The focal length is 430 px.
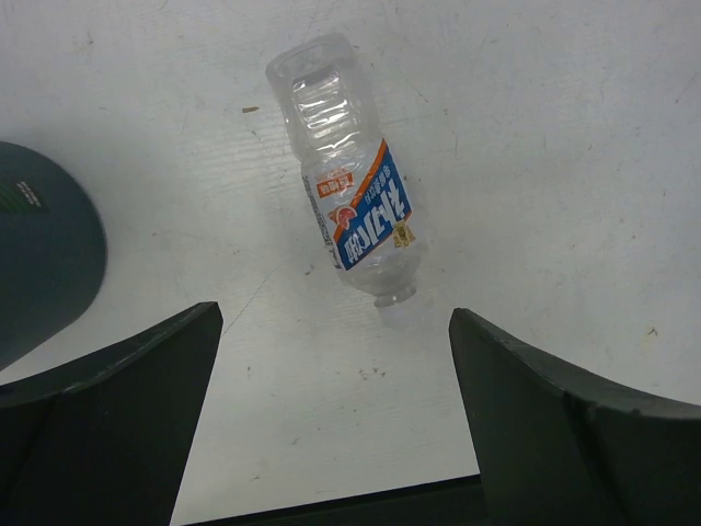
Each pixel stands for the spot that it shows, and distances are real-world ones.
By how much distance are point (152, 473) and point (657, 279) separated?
15.44 inches

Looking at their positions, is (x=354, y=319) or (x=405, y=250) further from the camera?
(x=354, y=319)

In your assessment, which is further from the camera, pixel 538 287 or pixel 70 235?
pixel 538 287

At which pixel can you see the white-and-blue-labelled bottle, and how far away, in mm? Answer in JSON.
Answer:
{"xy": [356, 208], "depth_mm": 273}

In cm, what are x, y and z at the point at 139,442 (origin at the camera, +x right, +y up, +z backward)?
(-4.7, -3.9, -9.5)

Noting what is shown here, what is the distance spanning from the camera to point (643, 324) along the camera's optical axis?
0.358 metres

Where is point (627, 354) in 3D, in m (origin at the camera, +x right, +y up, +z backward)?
(0.238, -0.074, -0.364)

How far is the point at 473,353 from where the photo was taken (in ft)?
0.404

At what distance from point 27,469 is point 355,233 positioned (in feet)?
0.741

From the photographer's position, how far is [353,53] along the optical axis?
31.3cm

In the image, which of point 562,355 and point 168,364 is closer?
point 168,364

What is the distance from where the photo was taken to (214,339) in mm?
145

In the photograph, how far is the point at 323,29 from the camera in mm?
310

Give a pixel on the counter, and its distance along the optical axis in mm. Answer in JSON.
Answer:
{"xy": [570, 133], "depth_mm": 325}

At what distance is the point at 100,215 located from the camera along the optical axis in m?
0.338

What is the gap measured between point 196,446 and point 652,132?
456 millimetres

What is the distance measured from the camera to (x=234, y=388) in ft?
1.215

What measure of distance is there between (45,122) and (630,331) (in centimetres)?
49.7

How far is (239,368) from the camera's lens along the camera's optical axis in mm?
367
